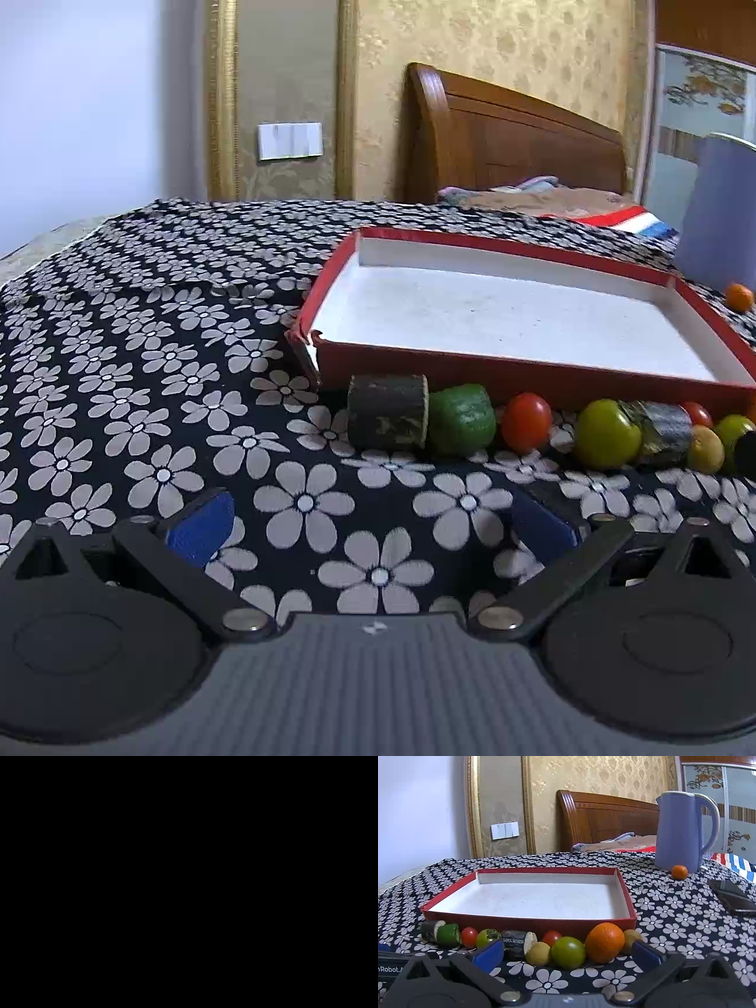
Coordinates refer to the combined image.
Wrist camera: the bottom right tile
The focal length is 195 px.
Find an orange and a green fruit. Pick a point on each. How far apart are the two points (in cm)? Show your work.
Orange: pixel (605, 942), depth ≈ 17.9 cm
Green fruit: pixel (568, 952), depth ≈ 18.2 cm
Gap across the image ≈ 3.7 cm
Depth gap = 18.2 − 17.9 = 0.3 cm
Distance = √(gap across the image² + depth gap²) = √(3.7² + 0.3²) = 3.7 cm
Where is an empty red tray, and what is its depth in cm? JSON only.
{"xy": [531, 921], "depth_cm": 22.9}
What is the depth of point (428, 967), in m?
0.062
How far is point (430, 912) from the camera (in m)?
0.250
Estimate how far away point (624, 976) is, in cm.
16.4
